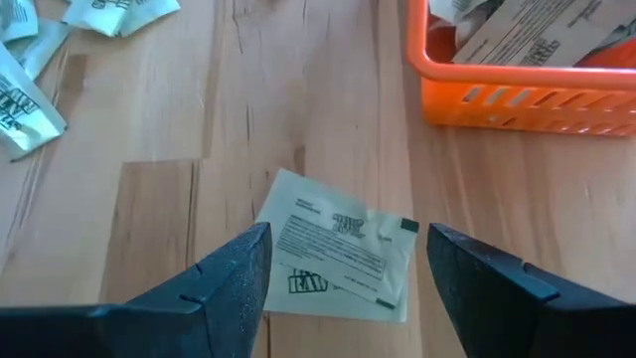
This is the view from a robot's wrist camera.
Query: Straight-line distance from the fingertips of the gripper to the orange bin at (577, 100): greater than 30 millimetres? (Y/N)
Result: Y
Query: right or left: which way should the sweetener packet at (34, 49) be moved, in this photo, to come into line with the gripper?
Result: right
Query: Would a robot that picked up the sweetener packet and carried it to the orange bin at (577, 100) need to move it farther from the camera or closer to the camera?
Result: closer
